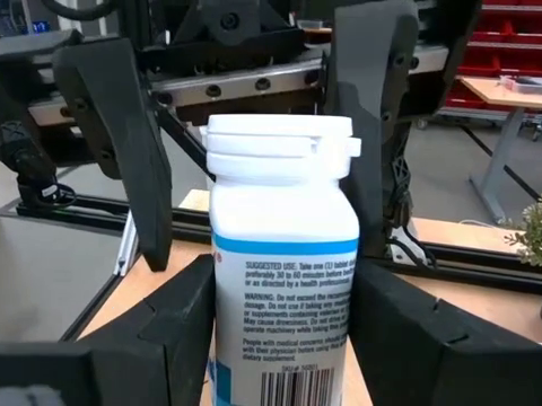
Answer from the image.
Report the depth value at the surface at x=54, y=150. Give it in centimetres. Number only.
15.5
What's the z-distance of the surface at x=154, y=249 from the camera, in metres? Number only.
0.094
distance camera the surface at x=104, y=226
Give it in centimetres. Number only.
62.5
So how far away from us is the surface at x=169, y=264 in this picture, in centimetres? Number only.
55.4
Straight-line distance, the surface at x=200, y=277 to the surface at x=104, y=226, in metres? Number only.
0.609
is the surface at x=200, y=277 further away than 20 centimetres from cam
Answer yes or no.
No
